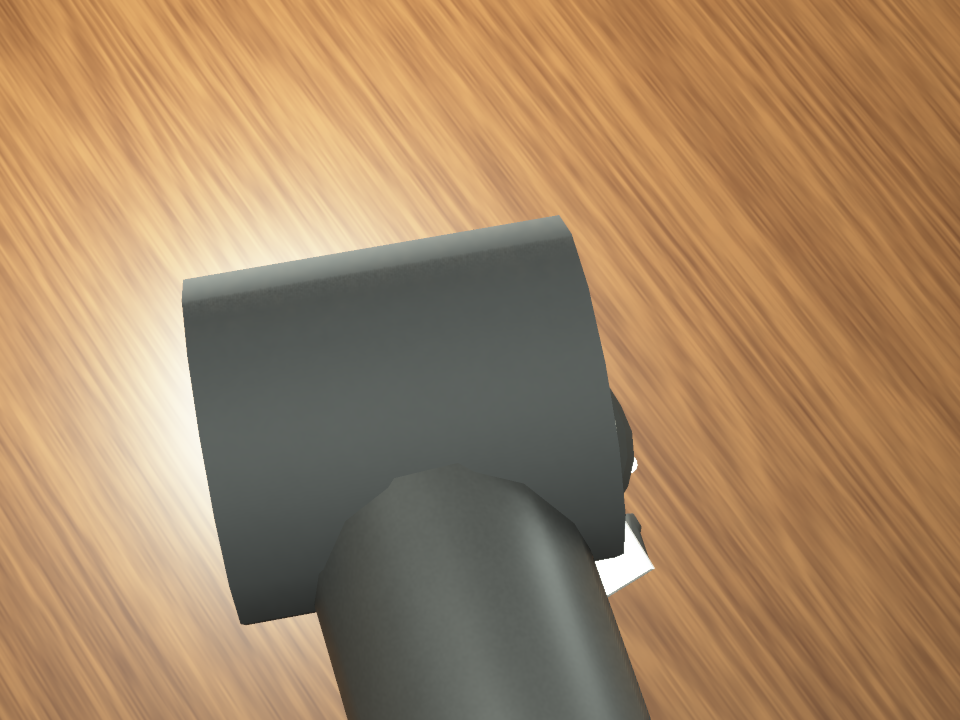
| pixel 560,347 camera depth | 341 millimetres. |
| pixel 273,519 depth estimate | 339 millimetres. |
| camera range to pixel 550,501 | 345 millimetres. |
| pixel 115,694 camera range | 892 millimetres. |
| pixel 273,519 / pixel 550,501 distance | 45 millimetres. |
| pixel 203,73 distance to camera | 1001 millimetres. |
